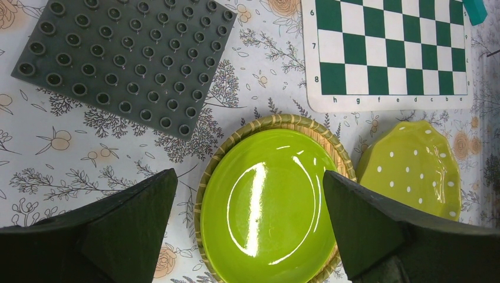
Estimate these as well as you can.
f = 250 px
Q1. Along the horizontal axis, does the gripper sit right of the grey studded baseplate located at [124, 54]?
A1. Yes.

Q2. The green plate located at [267, 238] stays still: does the gripper need to go right to line up with it?
A2. Yes.

Q3. In image coordinates, must the green plate located at [267, 238] move up or down to reach the grey studded baseplate located at [124, 54]?
A3. Up.

